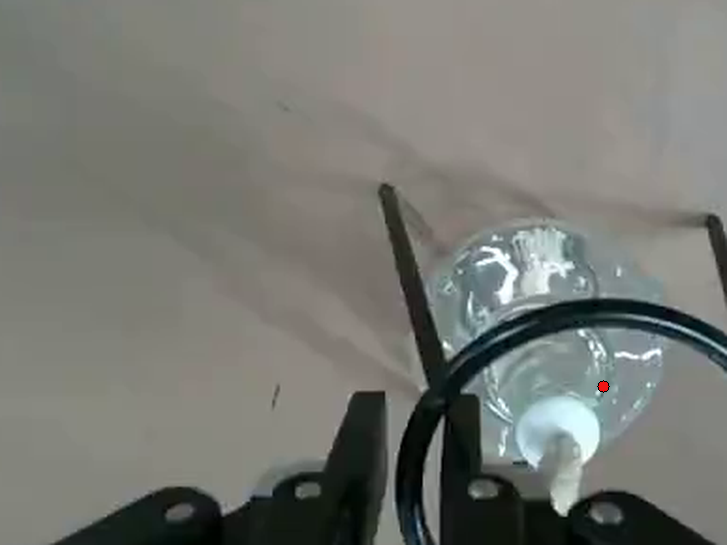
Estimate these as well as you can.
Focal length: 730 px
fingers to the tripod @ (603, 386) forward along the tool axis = 5.1 centimeters
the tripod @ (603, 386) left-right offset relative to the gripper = Right 4.9 centimeters
